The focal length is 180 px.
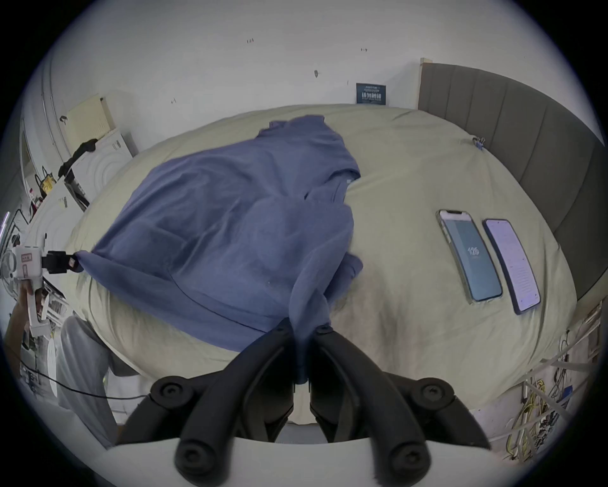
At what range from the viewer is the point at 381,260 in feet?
0.643

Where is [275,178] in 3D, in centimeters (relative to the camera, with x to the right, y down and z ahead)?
(-4.8, -11.0, 28.8)

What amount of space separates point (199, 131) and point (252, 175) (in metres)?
0.790

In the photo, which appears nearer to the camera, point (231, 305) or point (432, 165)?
point (231, 305)

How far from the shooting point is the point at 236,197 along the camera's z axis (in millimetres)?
273

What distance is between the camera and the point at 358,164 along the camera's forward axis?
31.1 cm

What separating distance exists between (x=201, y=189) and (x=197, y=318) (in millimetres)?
239

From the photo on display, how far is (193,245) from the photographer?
0.225 meters

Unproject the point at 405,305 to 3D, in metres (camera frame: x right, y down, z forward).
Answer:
(0.105, 0.065, 0.162)

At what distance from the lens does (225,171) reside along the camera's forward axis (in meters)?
0.327

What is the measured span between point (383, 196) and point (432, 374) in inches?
9.69

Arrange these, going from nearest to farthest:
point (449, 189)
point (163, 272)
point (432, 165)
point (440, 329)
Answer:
point (440, 329) → point (163, 272) → point (449, 189) → point (432, 165)

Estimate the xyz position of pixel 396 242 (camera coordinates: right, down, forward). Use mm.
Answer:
(117, -2, 208)

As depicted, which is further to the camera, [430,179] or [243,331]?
[430,179]

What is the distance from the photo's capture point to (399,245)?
0.204m

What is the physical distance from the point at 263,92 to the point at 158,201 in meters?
0.957

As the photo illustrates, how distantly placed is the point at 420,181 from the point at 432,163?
3.47 inches

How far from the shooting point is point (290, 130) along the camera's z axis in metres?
0.419

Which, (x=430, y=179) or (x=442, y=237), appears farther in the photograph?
(x=430, y=179)

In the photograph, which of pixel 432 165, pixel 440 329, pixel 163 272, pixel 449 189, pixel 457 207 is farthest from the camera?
pixel 432 165

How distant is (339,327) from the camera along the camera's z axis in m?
0.158

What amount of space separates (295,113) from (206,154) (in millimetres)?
451

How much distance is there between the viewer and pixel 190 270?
199 millimetres
